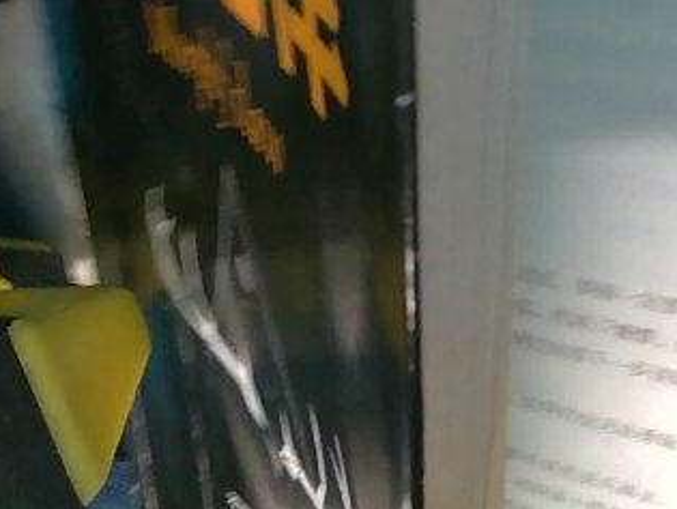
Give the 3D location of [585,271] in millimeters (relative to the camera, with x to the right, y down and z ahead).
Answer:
(44, 3, 146)

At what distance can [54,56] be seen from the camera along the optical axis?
7.27 inches

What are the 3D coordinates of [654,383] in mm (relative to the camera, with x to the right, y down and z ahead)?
(57, 23, 148)

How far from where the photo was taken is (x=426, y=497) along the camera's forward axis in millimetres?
72

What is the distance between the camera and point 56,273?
0.689 ft

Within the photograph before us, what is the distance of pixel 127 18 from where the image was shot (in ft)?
0.510

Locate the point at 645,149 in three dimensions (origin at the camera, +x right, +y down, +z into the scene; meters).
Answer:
(0.049, -0.017, 0.132)

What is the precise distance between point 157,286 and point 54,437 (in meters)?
0.051

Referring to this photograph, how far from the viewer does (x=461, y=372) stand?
7.4 cm

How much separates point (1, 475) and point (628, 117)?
11.3 cm

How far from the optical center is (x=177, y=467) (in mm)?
205

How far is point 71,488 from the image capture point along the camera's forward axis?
0.141 m

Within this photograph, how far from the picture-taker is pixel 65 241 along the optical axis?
8.45 inches

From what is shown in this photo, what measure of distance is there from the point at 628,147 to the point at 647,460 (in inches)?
2.46

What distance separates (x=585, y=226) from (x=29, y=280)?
0.131 meters

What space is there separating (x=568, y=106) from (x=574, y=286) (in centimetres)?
3.3

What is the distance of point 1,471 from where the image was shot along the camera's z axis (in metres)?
0.133

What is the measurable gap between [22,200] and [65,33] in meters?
0.055
